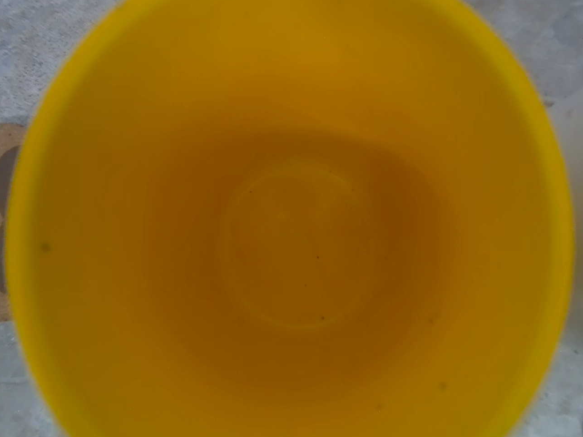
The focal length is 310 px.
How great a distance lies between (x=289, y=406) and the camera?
0.07 metres

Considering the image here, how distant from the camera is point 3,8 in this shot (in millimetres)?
172

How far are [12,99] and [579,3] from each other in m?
0.29

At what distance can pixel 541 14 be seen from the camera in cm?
14.9

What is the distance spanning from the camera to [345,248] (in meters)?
0.13

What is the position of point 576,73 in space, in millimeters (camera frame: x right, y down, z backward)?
(139, -66, -145)

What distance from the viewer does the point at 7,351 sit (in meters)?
0.16

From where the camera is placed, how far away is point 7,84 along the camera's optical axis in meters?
0.17

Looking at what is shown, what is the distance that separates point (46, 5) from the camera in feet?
0.56

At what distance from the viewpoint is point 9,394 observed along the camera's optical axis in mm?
155

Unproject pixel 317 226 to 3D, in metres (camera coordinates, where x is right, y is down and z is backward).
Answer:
(0.011, 0.004, -0.133)

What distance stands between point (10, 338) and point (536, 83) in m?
0.29

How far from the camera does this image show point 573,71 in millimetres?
145

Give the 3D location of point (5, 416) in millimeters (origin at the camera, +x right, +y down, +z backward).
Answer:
(-142, 93, -155)
